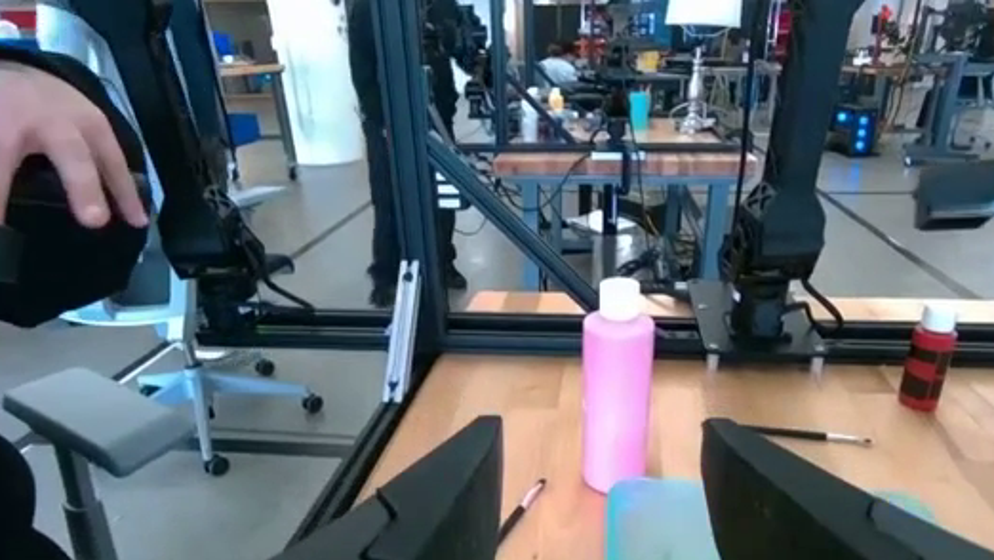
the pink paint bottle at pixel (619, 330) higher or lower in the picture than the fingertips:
Higher.
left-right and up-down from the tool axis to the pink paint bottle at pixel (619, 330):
3.5 centimeters to the right, 8.7 centimeters down.
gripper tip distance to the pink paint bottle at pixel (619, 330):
31.1 centimeters.
